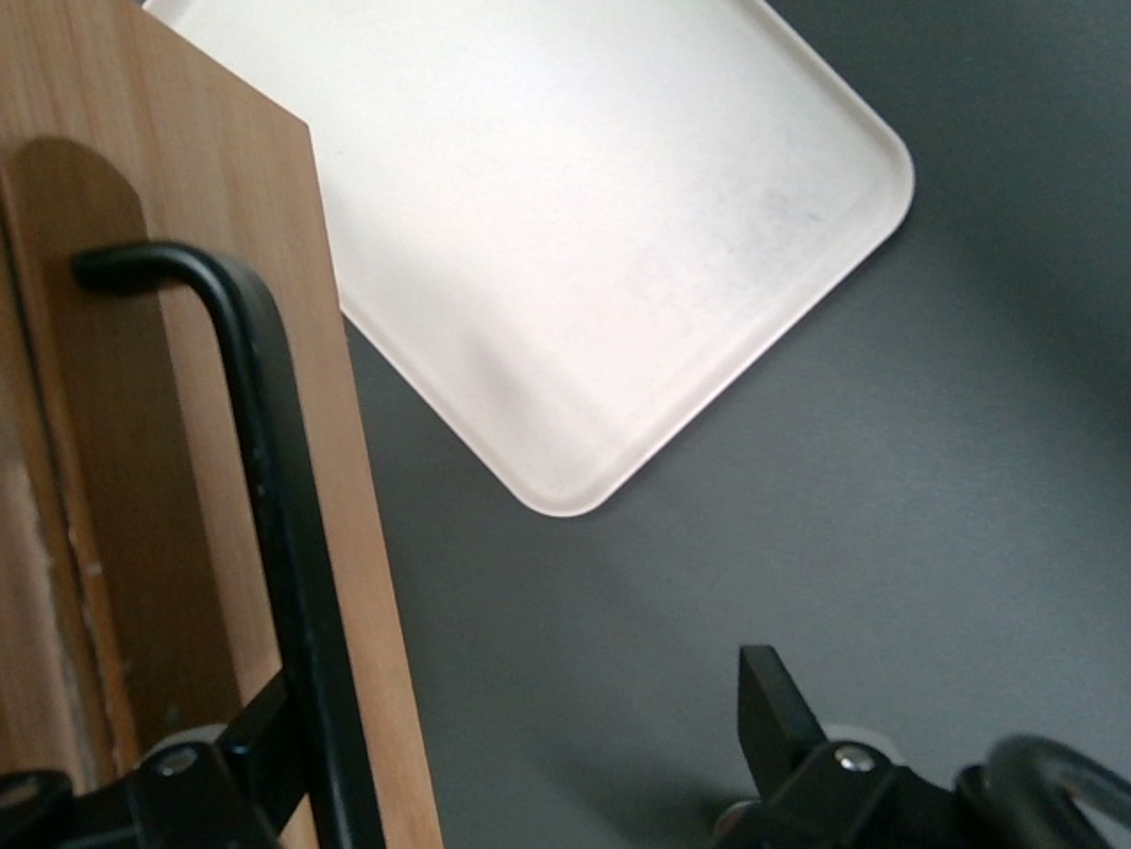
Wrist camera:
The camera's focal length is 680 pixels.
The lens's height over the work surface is 14.8 inches.
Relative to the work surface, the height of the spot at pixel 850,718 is 0.0 inches.
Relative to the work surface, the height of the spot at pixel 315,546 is 10.4 inches.
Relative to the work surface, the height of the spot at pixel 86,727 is 11.0 inches.
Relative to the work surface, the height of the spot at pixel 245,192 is 7.7 inches.
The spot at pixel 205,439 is 9.2 inches above the work surface.
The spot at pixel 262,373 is 10.4 inches above the work surface.
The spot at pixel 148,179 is 9.2 inches above the work surface.
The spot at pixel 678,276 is 0.0 inches above the work surface.
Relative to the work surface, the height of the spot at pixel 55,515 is 10.8 inches.
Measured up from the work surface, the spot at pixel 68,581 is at 10.9 inches.
